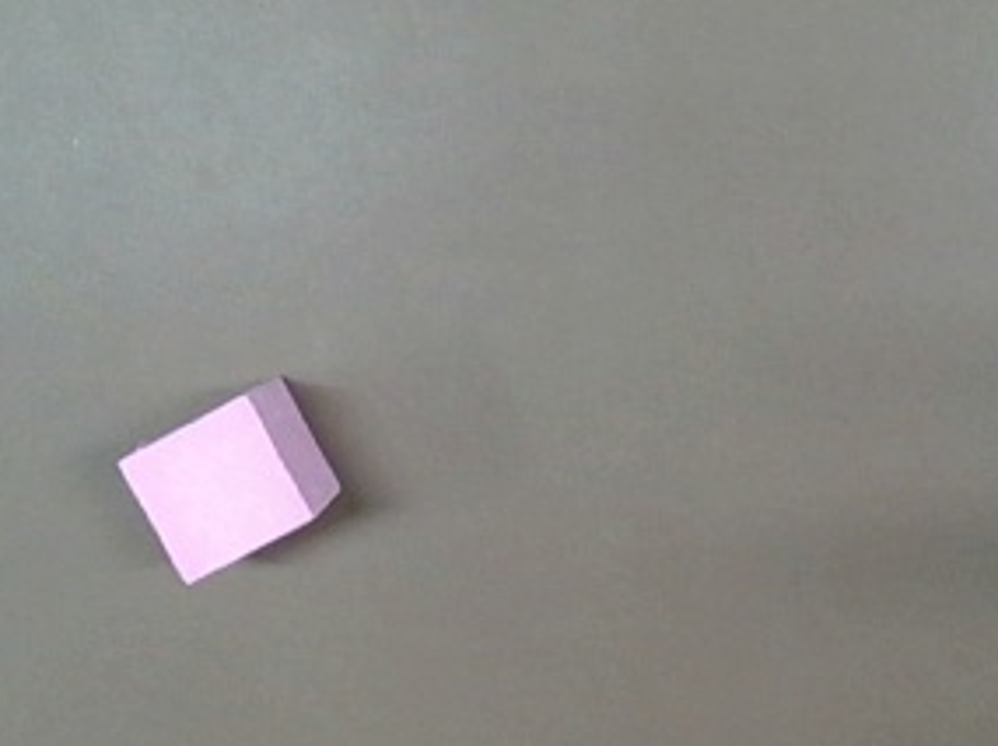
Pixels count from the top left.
In reality, the loose pink cube is 8 cm wide.
The image puts the loose pink cube at a depth of 56 cm.
